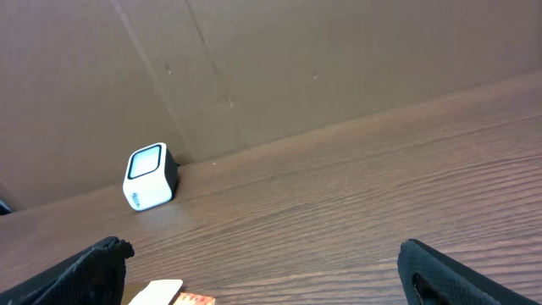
the point at (375, 39) z distance from camera ... 21 in.
distance from camera to the point at (84, 224) ... 24 in.
the point at (310, 252) observed depth ... 13 in.
distance camera to the point at (363, 253) ... 12 in.
point-to-point distance the point at (84, 224)–the point at (363, 253) ... 23 in.
camera depth of the point at (412, 274) ... 3 in.
straight-line distance the point at (181, 47) to the point at (522, 52) ... 26 in.
